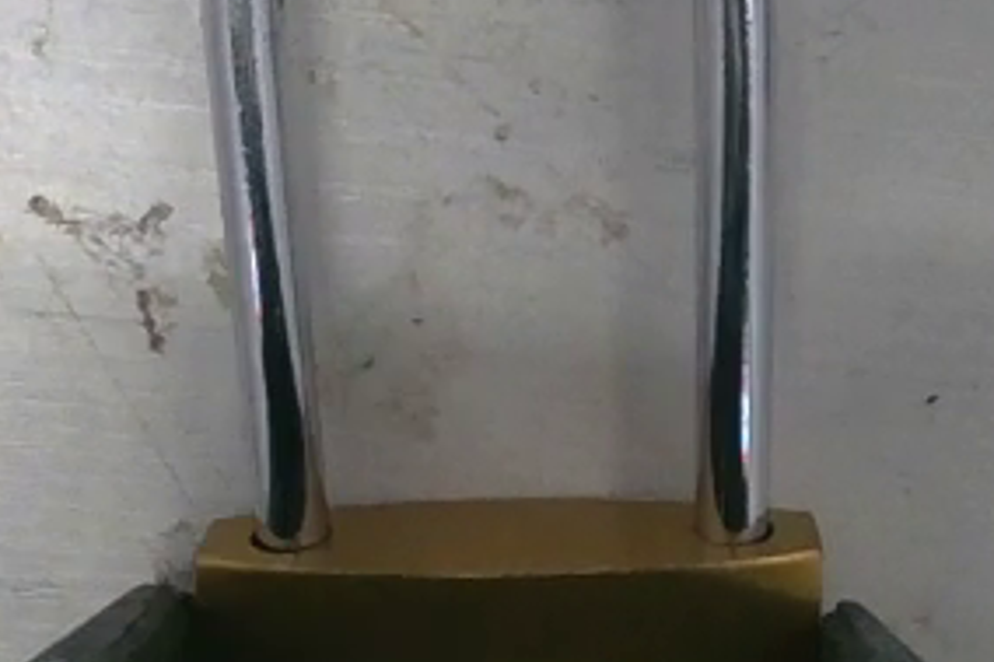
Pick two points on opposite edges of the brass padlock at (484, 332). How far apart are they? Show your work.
Real span: about 4.8 cm
Edge pixels: (239, 332), (764, 332)
Span in pixels = 764 - 239 = 525 px
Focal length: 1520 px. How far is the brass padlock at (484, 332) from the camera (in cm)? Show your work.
Distance from the camera = focal length * real span / span in pixels = 1520 * 4.8 / 525 = 13.9 cm
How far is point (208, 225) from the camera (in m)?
0.14
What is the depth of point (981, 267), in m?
0.14
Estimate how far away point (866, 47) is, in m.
0.13
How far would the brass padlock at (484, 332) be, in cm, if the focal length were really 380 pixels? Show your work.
Distance from the camera = focal length * real span / span in pixels = 380 * 4.8 / 525 = 3.5 cm
